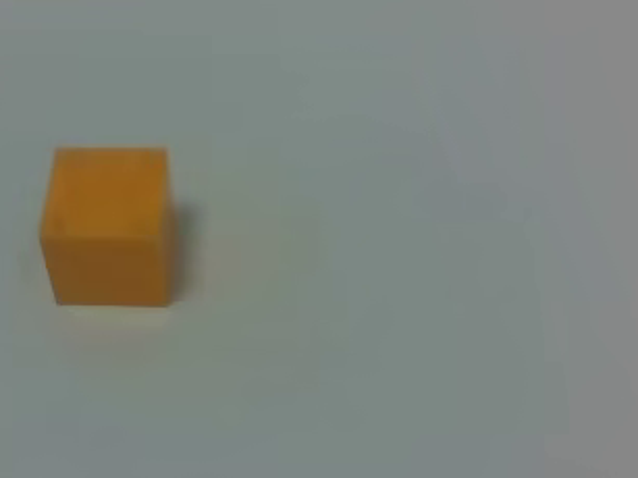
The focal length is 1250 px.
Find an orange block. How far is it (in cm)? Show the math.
Position in the image: (107, 227)
Edge pixels: (107, 148), (107, 304)
Apparent size = 304 − 148 = 156 px
Actual size ≈ 5.4 cm
Distance = focal length × actual size ÷ apparent size = 1250 × 5.4 ÷ 156 = 43.3 cm
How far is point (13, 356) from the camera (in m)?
0.430
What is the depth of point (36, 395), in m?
0.420
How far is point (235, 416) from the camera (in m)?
0.408
